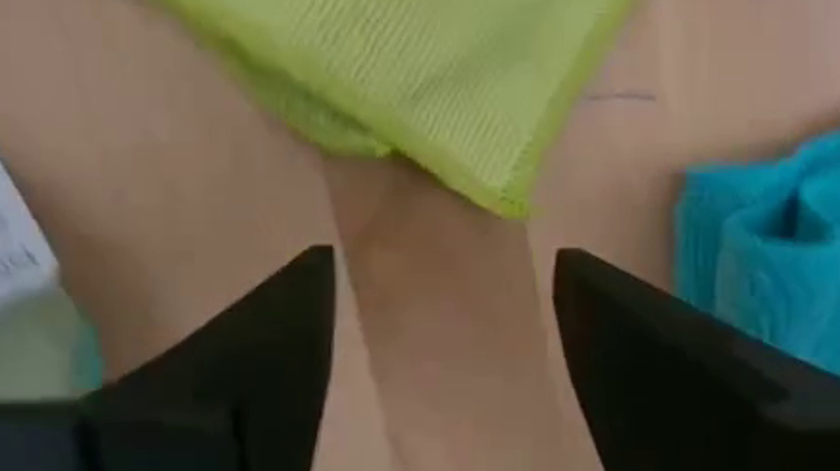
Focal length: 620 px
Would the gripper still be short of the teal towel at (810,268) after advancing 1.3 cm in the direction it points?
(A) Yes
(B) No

A

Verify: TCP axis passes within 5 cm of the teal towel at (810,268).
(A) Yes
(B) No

B

